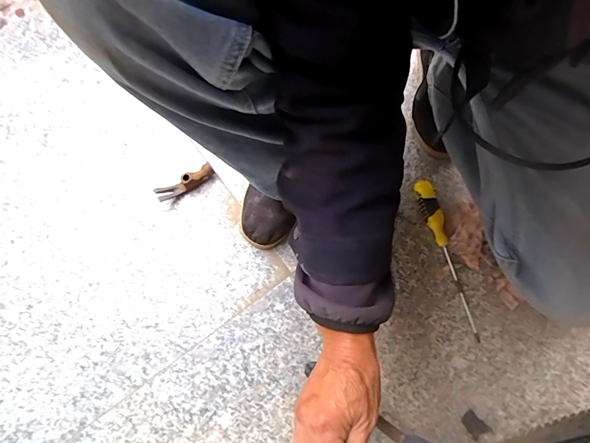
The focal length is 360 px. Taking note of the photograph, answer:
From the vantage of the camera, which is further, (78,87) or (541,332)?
(78,87)

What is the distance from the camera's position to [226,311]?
0.554 m

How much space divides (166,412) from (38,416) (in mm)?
179

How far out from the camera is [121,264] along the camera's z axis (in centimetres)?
58.0

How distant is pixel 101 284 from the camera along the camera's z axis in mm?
572

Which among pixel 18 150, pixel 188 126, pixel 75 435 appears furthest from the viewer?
pixel 18 150

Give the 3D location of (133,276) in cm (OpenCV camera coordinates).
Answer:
(-25.7, 8.8, 57.6)

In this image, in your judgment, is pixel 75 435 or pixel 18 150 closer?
pixel 75 435

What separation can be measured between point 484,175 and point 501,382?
299mm

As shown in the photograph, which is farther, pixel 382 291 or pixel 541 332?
pixel 541 332

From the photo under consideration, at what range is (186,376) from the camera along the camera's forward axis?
0.524 metres

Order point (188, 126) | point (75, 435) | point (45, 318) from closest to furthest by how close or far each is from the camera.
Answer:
1. point (188, 126)
2. point (75, 435)
3. point (45, 318)

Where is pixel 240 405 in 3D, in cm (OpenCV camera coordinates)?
(-7.7, 26.0, 51.2)

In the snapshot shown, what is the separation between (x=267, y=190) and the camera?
1.641 ft

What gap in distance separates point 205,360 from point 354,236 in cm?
34.6

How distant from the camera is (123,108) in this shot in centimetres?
67.5

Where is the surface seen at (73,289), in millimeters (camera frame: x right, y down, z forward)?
(-349, 108, 568)

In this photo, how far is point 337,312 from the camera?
0.315 meters

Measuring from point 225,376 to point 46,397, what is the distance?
25.7 centimetres

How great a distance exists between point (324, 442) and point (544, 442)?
0.903 feet

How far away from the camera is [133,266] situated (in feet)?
1.903

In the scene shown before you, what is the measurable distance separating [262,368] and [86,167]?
46.2 centimetres

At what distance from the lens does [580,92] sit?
335mm
